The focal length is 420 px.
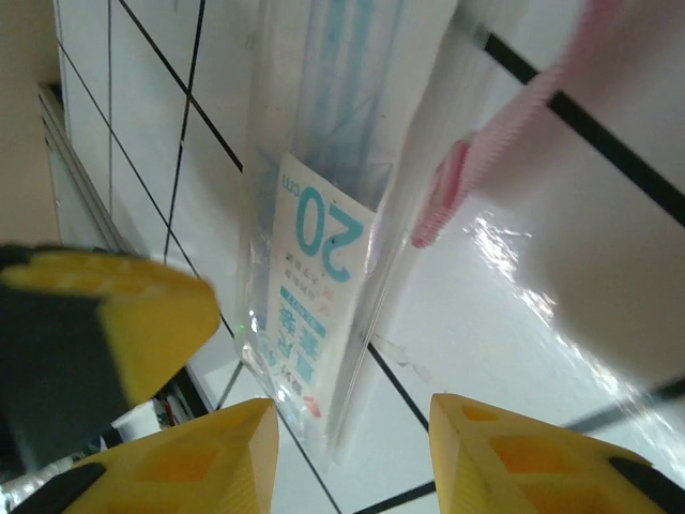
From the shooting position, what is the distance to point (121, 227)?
360 mm

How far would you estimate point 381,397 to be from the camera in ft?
0.52

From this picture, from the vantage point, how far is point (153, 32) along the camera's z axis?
21.3 centimetres

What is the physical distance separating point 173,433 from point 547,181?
9.0 cm

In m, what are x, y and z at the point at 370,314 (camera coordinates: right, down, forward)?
(0.010, 0.019, 0.149)

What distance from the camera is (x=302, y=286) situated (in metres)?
0.17

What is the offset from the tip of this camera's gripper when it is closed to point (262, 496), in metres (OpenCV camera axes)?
(-0.017, 0.010, -0.013)

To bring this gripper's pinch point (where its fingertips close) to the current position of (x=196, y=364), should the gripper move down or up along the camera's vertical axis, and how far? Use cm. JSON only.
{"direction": "down", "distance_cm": 4.3}

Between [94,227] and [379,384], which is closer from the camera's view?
[379,384]

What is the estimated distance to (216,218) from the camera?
8.60 inches

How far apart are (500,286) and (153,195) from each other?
24.3 centimetres

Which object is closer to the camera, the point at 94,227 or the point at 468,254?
the point at 468,254

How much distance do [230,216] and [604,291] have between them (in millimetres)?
163

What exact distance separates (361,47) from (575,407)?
0.11m

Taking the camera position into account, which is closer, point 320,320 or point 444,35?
point 444,35

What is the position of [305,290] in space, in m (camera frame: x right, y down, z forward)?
(-0.015, 0.012, 0.174)

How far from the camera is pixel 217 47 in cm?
17.3

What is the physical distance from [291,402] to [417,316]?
0.11 m

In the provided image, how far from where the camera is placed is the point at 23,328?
114 millimetres

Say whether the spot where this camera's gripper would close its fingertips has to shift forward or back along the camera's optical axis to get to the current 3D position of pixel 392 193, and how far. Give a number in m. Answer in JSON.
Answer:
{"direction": "forward", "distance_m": 0.033}

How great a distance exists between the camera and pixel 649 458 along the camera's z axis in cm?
9.3

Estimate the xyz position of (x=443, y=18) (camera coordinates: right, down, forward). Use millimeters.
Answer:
(24, -57, 99)

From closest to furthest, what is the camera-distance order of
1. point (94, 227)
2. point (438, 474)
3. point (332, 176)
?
point (438, 474), point (332, 176), point (94, 227)

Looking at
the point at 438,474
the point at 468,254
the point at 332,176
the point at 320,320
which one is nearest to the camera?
the point at 438,474

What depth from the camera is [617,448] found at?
6.5cm

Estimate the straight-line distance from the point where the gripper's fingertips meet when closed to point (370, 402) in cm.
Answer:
7.4

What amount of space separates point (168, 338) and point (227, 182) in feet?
0.29
